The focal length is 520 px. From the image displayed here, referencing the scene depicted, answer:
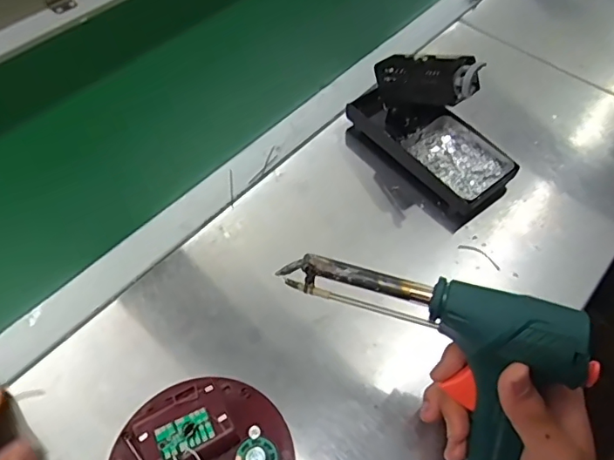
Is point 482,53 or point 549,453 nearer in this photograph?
point 549,453

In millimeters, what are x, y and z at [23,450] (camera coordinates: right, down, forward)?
(-182, 142, 342)

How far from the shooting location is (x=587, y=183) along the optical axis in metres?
0.673

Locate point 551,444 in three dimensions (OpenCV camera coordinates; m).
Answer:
(0.132, 0.116, 0.273)

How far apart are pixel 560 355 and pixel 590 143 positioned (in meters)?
0.446

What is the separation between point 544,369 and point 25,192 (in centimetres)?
51.8

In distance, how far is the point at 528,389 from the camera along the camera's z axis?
27.7cm

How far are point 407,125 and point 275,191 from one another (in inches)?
5.87

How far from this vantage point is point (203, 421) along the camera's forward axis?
1.153 ft

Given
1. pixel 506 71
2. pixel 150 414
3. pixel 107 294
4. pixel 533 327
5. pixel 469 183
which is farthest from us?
pixel 506 71

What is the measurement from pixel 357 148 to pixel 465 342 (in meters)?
0.301

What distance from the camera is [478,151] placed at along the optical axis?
1.638 feet

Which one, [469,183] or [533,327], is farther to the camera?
[469,183]

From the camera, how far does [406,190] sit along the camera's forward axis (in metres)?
0.517

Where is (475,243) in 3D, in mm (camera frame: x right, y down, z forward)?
(151, 12, 455)

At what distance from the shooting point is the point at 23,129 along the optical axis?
55.1 cm

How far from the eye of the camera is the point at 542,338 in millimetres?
270

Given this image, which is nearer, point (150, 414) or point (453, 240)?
point (150, 414)

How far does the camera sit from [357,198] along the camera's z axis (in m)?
0.495

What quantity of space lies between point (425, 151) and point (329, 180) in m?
0.100

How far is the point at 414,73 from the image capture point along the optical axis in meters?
0.464

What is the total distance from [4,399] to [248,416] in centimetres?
17.4

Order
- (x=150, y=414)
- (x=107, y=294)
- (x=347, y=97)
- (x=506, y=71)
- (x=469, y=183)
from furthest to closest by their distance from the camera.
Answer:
(x=506, y=71) > (x=347, y=97) > (x=469, y=183) > (x=107, y=294) > (x=150, y=414)
